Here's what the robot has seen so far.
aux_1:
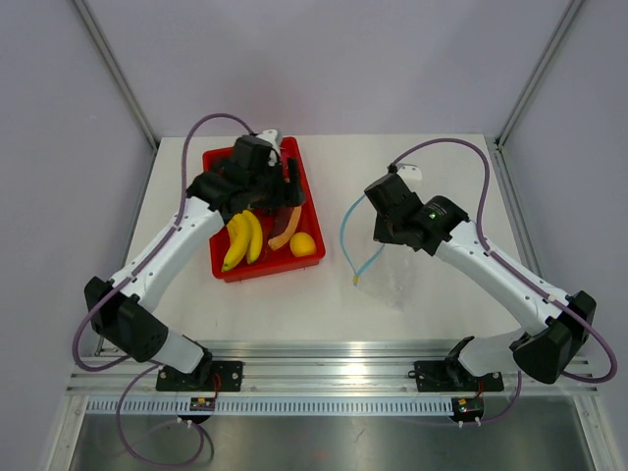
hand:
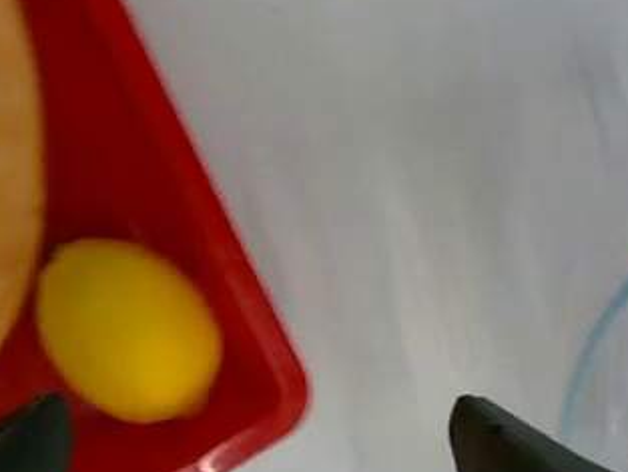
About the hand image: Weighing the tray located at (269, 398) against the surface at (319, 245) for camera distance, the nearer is the tray located at (269, 398).
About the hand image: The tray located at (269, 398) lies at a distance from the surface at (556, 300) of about 212mm.
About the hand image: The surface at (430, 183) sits 430mm from the camera.
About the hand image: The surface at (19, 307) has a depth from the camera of 324mm.
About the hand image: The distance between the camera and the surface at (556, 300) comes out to 460mm.
